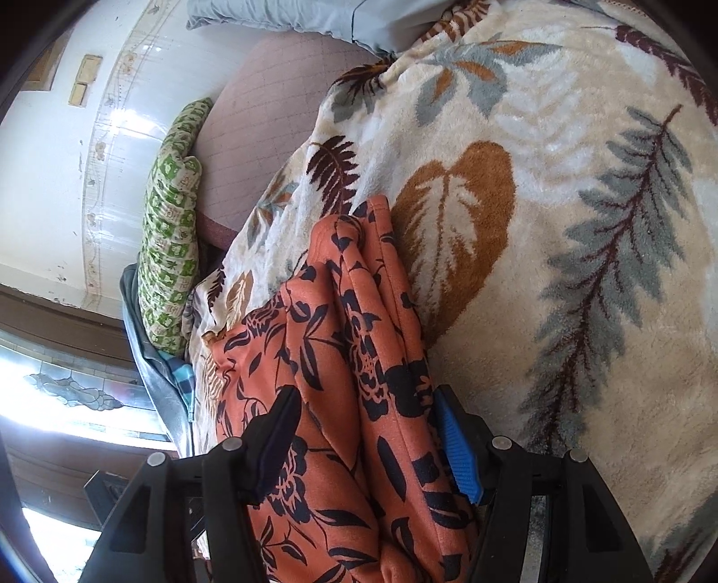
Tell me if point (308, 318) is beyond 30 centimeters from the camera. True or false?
False
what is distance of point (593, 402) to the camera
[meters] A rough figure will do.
Approximately 0.07 meters
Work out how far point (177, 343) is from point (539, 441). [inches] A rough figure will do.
Approximately 30 inches
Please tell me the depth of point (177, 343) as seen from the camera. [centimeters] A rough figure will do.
Approximately 61 centimeters
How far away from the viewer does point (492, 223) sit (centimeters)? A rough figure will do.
Approximately 14 centimeters
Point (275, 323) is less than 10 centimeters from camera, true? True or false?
False
